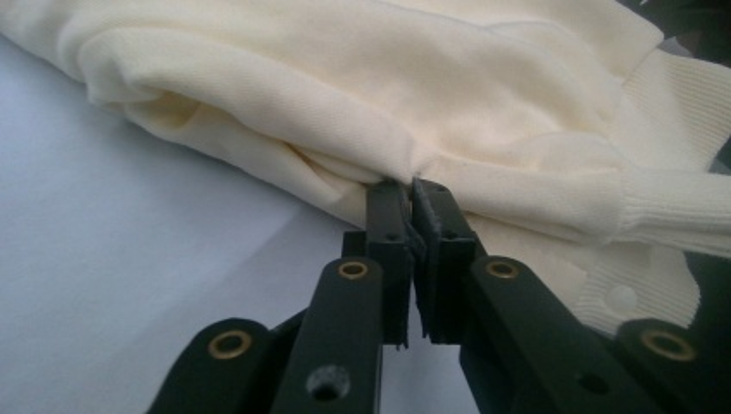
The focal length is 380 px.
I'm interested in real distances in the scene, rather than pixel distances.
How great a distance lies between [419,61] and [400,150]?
0.041 m

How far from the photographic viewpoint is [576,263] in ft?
0.414

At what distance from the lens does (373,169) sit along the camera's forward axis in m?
0.113

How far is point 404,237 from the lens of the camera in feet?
0.269

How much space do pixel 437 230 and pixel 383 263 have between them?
0.046 feet

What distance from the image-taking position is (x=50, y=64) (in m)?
0.153

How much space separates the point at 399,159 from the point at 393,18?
0.183 feet

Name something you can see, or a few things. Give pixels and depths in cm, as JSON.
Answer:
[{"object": "cream cloth", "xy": [431, 85], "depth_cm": 13.5}]

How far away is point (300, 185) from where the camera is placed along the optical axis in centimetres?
12.5

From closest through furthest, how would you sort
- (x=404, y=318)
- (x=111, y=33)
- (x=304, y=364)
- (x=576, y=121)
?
(x=304, y=364)
(x=404, y=318)
(x=111, y=33)
(x=576, y=121)

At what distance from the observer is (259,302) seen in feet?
0.439

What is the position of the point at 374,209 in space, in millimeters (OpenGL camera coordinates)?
(2, -1, -94)

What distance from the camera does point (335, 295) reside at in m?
0.065

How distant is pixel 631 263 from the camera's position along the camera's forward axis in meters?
0.129

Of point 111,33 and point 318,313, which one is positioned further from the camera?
point 111,33

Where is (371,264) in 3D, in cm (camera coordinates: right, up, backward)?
(0.1, -1.1, -7.4)

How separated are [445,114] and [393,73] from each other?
0.079ft

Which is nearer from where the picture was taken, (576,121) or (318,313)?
(318,313)
